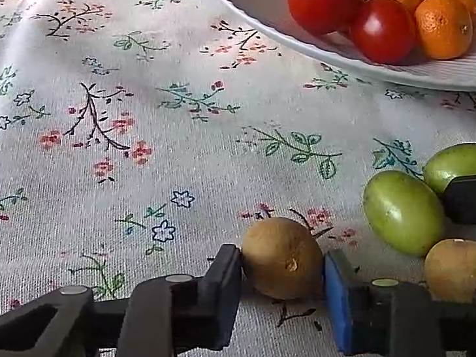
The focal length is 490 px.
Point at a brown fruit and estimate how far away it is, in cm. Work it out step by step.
Position in the image: (282, 258)
Edges: (282, 217), (282, 300)
Apparent span = 300 - 217 = 83 px
True span ≈ 2.6 cm
Depth = focal length * true span / apparent span = 490 * 2.6 / 83 = 15.3 cm
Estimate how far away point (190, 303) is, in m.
0.10
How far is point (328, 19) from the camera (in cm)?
24.7
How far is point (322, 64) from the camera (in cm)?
26.4
